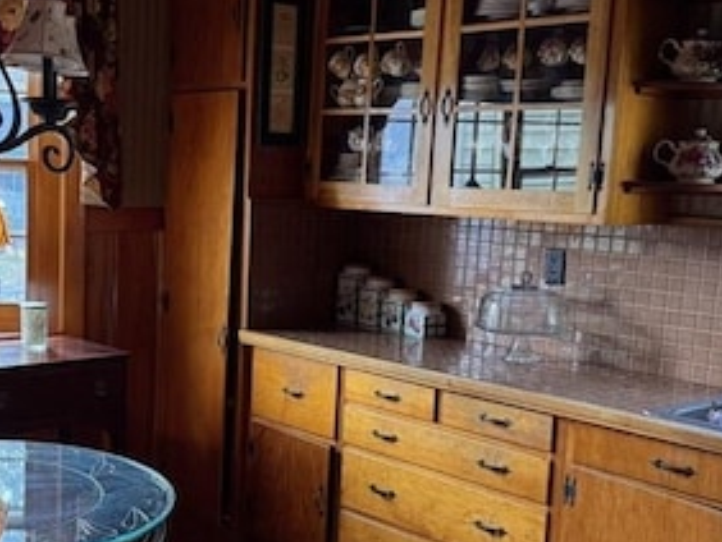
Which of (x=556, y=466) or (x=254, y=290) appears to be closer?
(x=556, y=466)

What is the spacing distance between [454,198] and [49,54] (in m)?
1.61

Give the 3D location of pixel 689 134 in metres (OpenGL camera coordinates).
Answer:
(0.92, 0.38, -3.43)

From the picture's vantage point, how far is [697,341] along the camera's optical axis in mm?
3442

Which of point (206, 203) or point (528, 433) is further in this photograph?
point (206, 203)

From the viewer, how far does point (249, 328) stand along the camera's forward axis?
3971mm

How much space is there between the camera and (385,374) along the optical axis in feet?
11.5

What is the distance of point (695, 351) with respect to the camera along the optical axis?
3447 mm

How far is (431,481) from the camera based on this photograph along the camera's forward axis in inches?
134

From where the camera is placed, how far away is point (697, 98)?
11.3 feet

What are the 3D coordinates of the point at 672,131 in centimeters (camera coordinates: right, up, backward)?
(87, 39, -343)

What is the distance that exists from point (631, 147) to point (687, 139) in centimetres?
18

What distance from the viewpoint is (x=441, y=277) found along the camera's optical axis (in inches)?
161

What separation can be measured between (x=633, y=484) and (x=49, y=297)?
2.18 m

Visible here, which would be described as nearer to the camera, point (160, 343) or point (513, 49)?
point (513, 49)

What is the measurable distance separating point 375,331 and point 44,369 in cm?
118

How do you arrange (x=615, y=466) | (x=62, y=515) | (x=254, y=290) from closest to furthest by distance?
(x=62, y=515) → (x=615, y=466) → (x=254, y=290)

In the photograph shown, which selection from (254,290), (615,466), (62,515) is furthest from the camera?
(254,290)

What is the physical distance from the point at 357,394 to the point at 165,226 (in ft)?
3.66

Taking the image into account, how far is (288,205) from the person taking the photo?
13.3 ft

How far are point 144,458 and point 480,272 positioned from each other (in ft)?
4.87

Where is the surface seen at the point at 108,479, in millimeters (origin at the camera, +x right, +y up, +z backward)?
(-591, -491, -2608)

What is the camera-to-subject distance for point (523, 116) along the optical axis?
3.45 meters
